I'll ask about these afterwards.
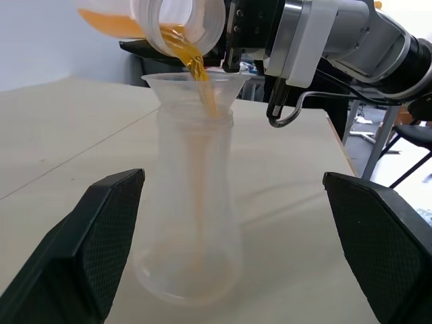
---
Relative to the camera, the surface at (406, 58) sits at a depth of 9.3 in.
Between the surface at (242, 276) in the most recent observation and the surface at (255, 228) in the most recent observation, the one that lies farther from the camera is the surface at (255, 228) in the most recent observation.
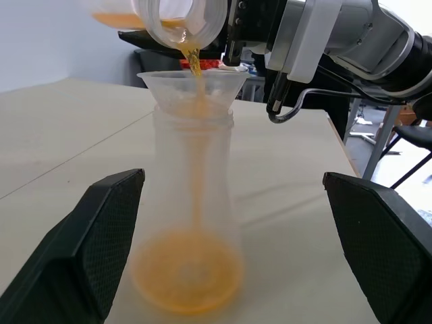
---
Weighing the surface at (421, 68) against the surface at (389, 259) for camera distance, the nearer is the surface at (389, 259).
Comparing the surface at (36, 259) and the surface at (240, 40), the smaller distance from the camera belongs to the surface at (36, 259).
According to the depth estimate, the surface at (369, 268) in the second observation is 2.8 in from the camera.
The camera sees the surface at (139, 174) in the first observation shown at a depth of 3.9 in.
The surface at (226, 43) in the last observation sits 6.9 in from the camera.
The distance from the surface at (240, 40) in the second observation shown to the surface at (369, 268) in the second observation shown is 5.8 in.
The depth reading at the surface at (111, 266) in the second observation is 2.7 in.
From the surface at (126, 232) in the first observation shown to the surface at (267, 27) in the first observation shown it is 5.7 in.
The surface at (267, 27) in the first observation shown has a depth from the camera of 6.4 in.
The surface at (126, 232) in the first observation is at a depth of 3.2 in.
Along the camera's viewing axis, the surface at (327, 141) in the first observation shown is 19.8 in out.
